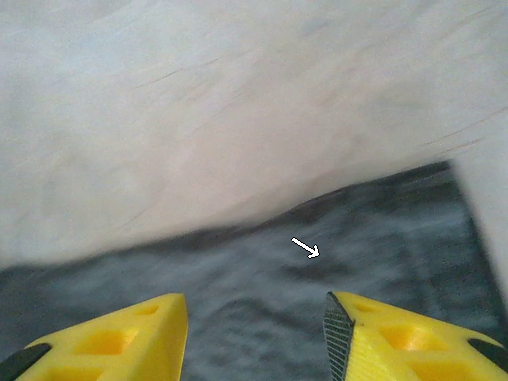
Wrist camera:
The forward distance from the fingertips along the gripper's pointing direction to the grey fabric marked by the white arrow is 63 mm.
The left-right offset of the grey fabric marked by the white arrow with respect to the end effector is 33 mm right.
